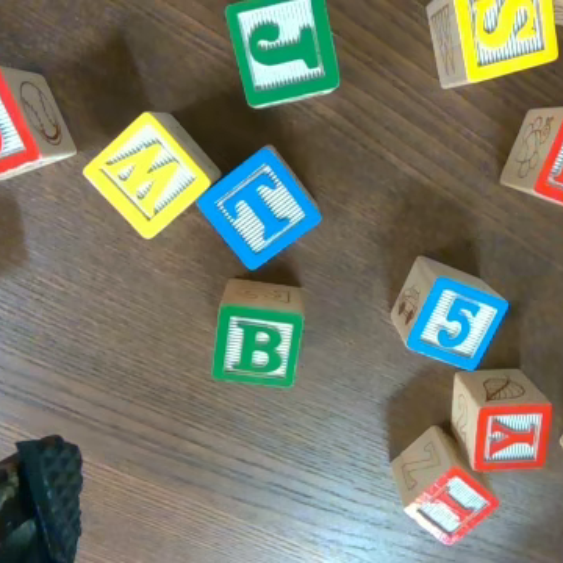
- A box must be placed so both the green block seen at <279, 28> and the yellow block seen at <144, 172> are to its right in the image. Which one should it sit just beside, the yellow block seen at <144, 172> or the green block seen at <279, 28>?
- the yellow block
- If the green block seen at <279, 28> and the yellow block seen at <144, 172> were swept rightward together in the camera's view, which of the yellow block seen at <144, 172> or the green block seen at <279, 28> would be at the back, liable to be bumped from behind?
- the yellow block
